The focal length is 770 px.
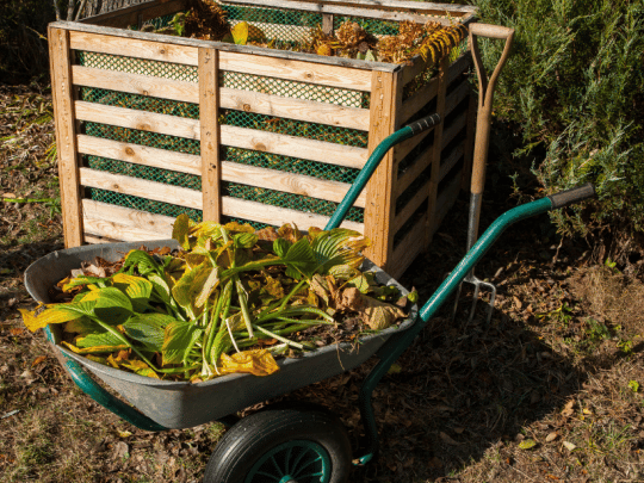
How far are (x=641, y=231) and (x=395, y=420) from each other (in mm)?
1860

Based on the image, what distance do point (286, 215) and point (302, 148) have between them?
14.9 inches

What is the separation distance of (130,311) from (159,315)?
11 cm

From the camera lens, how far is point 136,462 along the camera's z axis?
10.7ft

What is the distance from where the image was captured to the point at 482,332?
412cm

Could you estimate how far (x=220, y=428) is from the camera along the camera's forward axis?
136 inches

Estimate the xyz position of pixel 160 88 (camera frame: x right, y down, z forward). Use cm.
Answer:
(-85, -80, 402)

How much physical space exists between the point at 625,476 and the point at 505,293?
1385 millimetres

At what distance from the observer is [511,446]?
11.3 feet

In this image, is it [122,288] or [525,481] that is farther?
[525,481]

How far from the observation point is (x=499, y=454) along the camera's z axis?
3378 millimetres

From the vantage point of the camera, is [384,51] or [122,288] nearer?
[122,288]

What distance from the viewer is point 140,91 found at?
408 cm

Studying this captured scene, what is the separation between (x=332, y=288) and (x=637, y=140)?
2348 mm

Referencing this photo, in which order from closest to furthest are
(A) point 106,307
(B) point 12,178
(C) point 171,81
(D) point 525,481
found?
(A) point 106,307
(D) point 525,481
(C) point 171,81
(B) point 12,178

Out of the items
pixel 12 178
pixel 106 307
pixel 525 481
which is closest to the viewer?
pixel 106 307

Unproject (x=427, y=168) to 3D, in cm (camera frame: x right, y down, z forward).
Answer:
(62, -43, 454)

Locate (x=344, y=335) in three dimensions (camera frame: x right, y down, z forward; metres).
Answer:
(0.08, 0.33, 2.68)

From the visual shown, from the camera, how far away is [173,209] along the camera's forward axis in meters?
4.33

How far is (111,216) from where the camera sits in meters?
4.45

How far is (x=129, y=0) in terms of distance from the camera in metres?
6.00

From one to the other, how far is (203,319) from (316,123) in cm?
151

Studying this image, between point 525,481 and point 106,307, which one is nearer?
point 106,307
